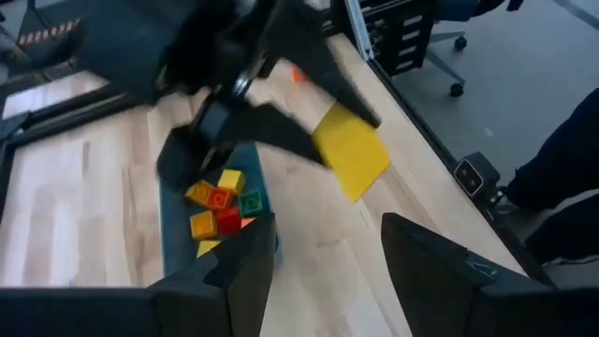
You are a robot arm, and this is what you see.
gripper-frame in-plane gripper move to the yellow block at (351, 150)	right 1.5 centimetres; up 1.2 centimetres
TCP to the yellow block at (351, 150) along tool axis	5.7 centimetres
